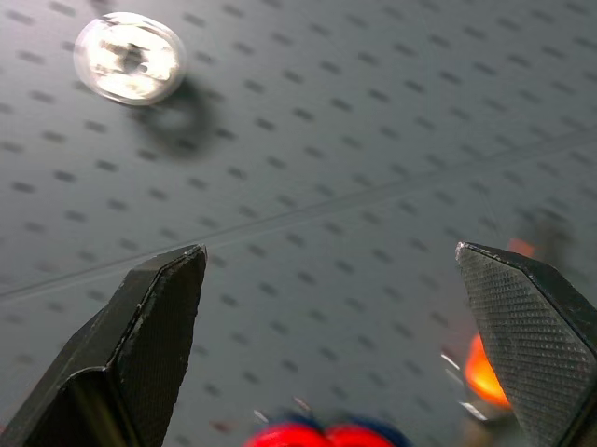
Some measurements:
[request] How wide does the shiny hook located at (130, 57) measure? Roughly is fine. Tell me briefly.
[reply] The estimated width of the shiny hook located at (130, 57) is 0.07 metres.
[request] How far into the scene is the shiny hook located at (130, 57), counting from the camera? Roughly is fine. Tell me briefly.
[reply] Measured from the camera, the shiny hook located at (130, 57) is 0.22 metres away.
